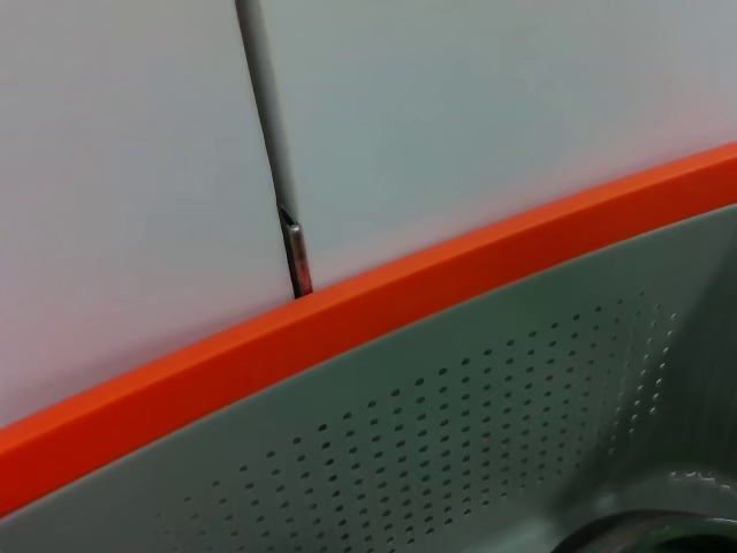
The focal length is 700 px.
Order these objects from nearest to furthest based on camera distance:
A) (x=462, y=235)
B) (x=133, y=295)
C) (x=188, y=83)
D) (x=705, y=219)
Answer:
(x=188, y=83) → (x=133, y=295) → (x=462, y=235) → (x=705, y=219)

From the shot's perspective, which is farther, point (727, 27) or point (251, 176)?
point (727, 27)

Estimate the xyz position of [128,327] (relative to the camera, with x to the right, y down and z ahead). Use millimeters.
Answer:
(-68, 14, 206)

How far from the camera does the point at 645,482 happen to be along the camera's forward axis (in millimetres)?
367

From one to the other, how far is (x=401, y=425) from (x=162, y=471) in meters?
0.09

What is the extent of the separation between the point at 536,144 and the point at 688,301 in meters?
0.12

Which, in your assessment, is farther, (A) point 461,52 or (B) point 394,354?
(B) point 394,354

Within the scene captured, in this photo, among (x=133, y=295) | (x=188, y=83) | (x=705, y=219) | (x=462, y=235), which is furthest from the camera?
(x=705, y=219)

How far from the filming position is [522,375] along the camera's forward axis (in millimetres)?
284

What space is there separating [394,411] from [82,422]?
111mm

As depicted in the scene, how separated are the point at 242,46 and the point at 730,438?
1.013 ft

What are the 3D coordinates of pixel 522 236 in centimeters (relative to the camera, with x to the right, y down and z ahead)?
(5.5, -1.5, 24.0)

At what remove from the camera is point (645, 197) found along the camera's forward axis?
0.835 feet

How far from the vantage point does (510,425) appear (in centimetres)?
30.2

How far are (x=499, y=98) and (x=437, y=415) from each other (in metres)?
0.12

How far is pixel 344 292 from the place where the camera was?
224 mm

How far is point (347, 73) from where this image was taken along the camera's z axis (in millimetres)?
190

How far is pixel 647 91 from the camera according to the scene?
0.25 m

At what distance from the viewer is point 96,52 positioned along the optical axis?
6.33 inches

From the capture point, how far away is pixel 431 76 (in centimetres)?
20.3

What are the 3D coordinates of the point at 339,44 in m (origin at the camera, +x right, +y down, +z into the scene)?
(-0.006, -0.062, 0.184)

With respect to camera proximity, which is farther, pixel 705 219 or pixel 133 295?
pixel 705 219

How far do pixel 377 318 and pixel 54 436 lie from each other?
0.10m
